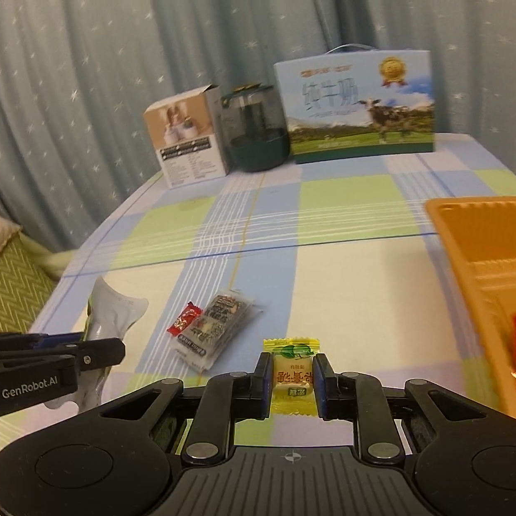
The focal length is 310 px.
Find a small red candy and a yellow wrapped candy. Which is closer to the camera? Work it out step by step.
Small red candy: at (183, 320), depth ≈ 28.5 cm
Yellow wrapped candy: at (292, 373), depth ≈ 13.3 cm
Comparison: 13.3 < 28.5
Answer: yellow wrapped candy
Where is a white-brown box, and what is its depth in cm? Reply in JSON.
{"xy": [186, 137], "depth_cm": 52.9}
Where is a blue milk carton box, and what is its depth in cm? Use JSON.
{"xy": [356, 104], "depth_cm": 47.0}
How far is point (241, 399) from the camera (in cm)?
9.0
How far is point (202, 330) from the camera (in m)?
0.265
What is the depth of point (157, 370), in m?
0.267
